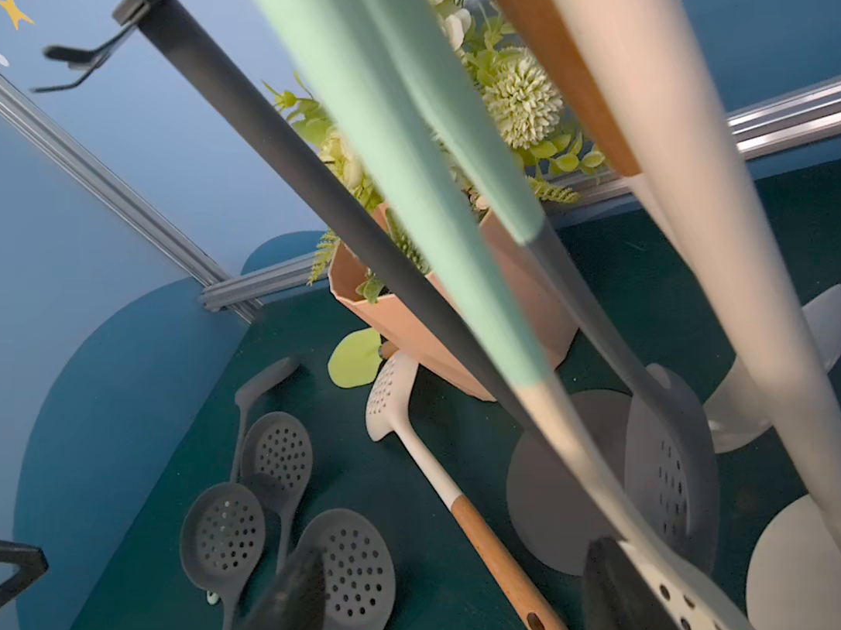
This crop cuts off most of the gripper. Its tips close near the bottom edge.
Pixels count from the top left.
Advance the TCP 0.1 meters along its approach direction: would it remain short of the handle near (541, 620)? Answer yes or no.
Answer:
yes
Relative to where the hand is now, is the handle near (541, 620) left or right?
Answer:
right
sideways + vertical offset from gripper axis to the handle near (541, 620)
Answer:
right by 0.068 meters and down by 0.259 meters
